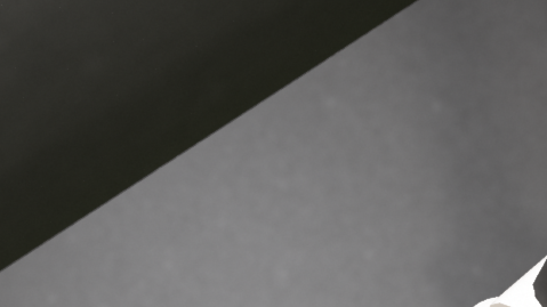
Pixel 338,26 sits 1587mm from the camera.
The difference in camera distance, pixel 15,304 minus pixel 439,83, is -131mm.
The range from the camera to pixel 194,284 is 834mm.
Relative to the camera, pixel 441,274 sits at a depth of 862mm.
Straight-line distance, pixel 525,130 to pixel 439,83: 85mm.
